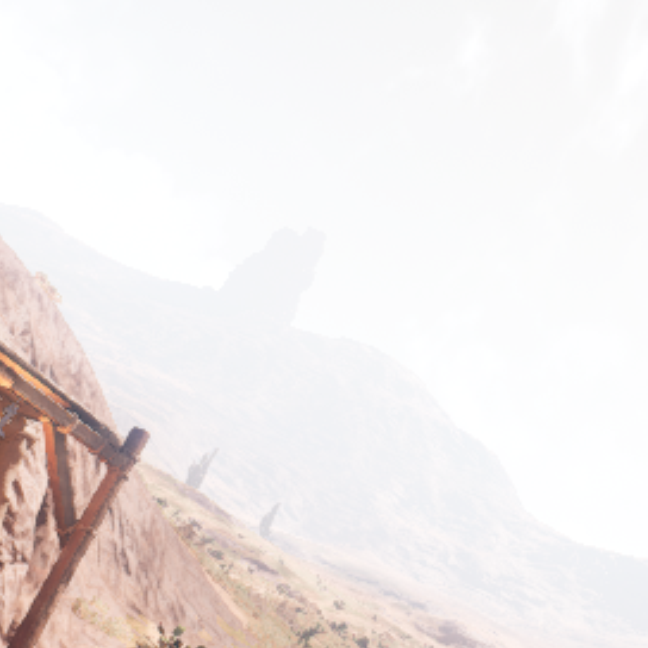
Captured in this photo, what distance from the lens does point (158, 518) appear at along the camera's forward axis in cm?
1752

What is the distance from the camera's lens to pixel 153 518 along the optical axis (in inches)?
667

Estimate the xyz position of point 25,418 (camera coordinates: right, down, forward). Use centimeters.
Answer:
(-464, 153, 1310)

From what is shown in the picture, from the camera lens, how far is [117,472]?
11726 millimetres

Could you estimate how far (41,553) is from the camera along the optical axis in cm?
1352

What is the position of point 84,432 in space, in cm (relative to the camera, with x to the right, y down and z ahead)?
(-318, 152, 1117)

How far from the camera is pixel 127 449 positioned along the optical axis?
11862 millimetres

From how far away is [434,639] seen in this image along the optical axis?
5893 cm

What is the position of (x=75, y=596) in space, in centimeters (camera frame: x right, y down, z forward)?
(-402, 461, 1356)

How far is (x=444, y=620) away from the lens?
62.9 m

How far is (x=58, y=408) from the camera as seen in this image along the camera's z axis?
1077 cm

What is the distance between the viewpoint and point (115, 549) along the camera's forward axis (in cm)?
1522
